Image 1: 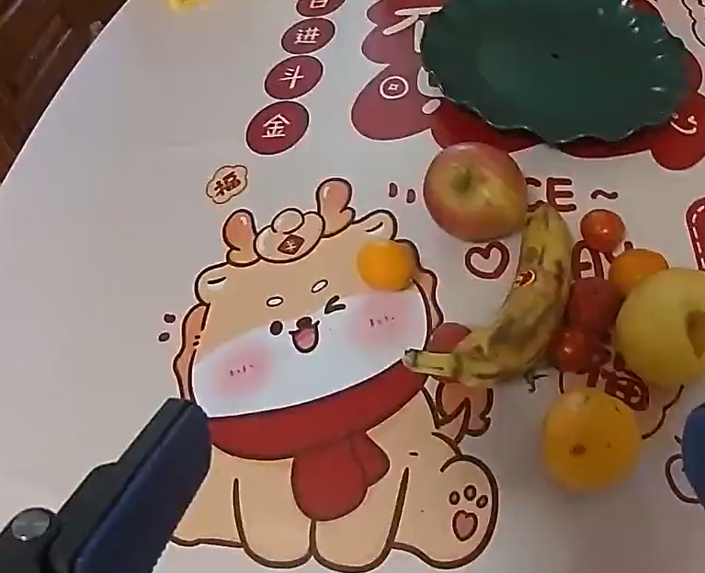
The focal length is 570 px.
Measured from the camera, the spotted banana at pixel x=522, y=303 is 11.7 inches away.
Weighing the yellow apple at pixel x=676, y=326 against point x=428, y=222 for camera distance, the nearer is the yellow apple at pixel x=676, y=326.
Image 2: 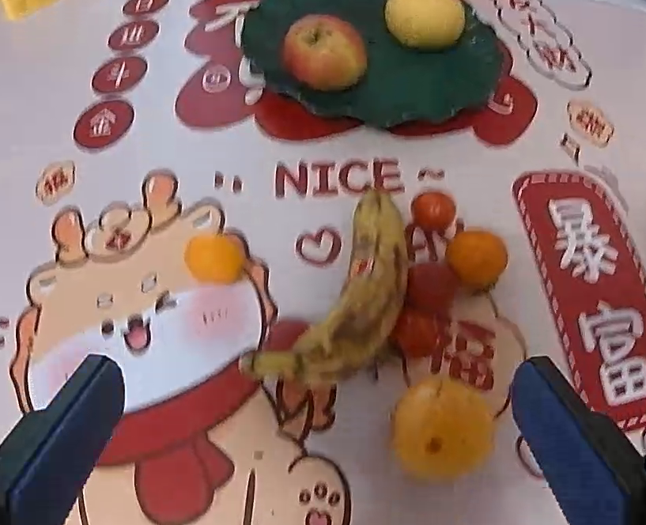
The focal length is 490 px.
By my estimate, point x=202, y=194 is 13.1 inches from the camera.
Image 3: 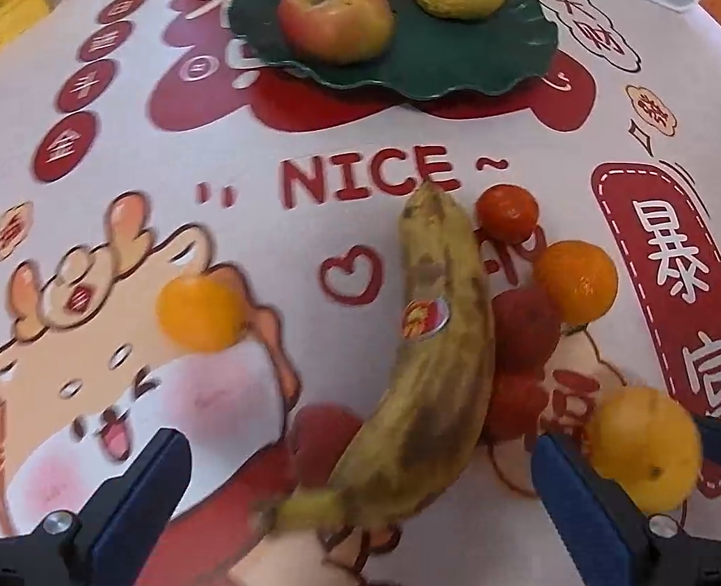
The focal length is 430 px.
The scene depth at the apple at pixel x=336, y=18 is 7.8 inches.
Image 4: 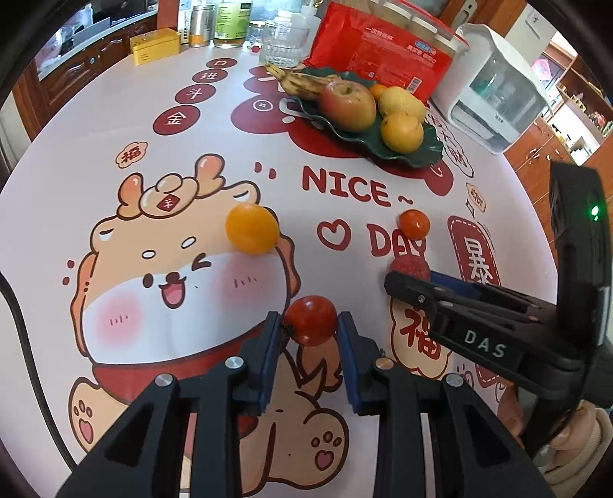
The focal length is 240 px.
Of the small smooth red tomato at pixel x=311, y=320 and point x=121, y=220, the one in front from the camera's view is the small smooth red tomato at pixel x=311, y=320.
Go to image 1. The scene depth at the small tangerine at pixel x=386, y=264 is 13.8 inches.
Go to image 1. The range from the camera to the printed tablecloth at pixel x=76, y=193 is 18.6 inches.
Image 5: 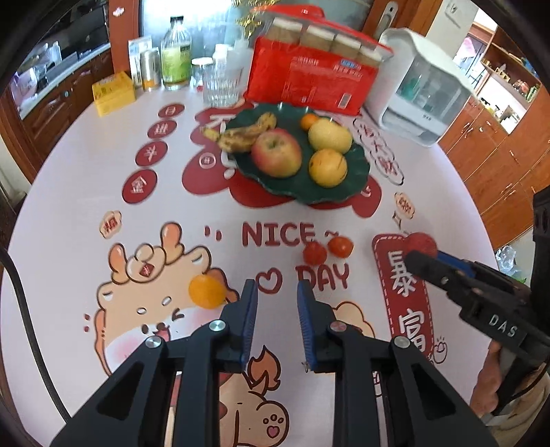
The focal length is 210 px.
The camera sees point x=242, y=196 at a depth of 10.5 inches.
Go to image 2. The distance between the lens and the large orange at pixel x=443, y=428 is 8.3 inches.
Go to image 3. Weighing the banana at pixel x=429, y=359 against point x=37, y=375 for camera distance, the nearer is the banana at pixel x=429, y=359.
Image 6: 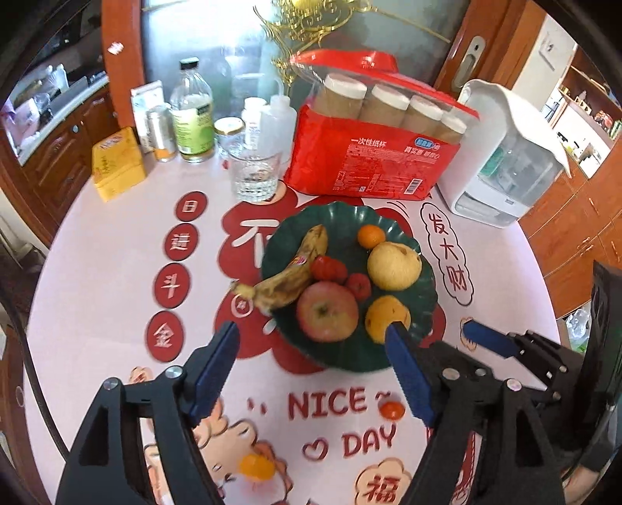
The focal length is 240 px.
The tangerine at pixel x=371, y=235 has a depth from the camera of 12.4 inches.
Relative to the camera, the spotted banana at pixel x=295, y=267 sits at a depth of 10.4 inches.
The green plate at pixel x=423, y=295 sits 12.0 inches from the camera.
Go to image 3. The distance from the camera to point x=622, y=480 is 4.9 inches.
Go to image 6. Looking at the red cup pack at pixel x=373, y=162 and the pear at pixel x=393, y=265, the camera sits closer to the pear.
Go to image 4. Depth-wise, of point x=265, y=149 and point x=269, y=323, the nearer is point x=269, y=323.
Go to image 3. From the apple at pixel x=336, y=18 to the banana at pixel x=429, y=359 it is 7.3 inches.
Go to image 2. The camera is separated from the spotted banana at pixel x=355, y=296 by 9.8 inches.
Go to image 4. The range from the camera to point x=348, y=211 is 7.9 inches.
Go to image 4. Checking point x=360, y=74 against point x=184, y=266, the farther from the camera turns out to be point x=360, y=74.
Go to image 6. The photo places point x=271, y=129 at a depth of 13.3 inches.
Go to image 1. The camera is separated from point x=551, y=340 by 12.1 inches.
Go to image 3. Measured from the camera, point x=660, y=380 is 6.9 inches away.
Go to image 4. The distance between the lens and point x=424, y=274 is 6.5 inches.
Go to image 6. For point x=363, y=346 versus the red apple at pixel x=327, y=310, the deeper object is point x=363, y=346.
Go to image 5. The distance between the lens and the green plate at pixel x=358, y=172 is 12.3 inches.
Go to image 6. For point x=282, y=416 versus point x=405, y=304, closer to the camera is point x=282, y=416.
